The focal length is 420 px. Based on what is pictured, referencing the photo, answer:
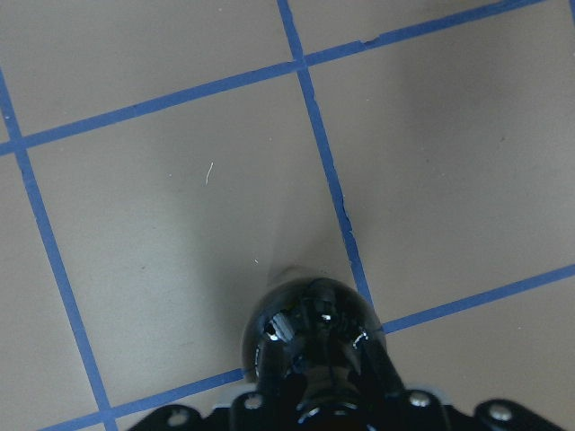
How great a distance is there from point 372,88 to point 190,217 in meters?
0.189

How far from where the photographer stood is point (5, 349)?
34.8 centimetres

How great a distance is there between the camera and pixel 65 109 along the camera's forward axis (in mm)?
340

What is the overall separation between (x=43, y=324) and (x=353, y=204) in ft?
0.922

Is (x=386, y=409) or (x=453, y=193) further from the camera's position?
(x=453, y=193)

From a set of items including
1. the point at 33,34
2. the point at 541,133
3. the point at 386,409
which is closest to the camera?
the point at 386,409

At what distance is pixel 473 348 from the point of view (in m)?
0.371

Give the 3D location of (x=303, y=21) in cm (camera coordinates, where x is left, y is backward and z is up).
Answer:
(-1.0, -34.6, 16.2)

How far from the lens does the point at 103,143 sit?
343 millimetres

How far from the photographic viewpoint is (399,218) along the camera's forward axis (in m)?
0.361

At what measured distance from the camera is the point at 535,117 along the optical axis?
362mm

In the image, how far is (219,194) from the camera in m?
0.351

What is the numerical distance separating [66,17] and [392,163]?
0.963 feet

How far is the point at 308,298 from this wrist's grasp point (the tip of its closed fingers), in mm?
47

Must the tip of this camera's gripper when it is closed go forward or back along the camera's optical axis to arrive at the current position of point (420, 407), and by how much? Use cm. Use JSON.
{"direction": "back", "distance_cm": 5.1}

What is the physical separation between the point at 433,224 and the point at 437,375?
0.135 meters

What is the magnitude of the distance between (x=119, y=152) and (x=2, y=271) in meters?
0.139

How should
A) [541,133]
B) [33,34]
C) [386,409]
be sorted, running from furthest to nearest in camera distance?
[541,133] → [33,34] → [386,409]

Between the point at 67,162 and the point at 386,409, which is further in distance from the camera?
the point at 67,162

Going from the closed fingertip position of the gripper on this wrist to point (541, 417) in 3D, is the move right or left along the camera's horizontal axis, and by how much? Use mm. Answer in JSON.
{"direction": "right", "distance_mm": 52}

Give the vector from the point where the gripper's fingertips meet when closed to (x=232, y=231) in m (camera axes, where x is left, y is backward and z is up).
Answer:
(0.062, -0.192, 0.044)

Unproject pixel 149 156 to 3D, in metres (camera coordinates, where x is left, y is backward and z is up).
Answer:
(0.118, -0.346, 0.048)

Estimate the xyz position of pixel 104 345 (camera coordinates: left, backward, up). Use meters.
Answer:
(0.159, -0.352, -0.111)

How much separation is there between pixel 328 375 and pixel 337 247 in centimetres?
21.7

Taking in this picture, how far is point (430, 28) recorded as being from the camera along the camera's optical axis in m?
0.353

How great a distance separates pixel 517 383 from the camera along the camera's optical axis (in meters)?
0.375

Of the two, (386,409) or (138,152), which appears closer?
(386,409)
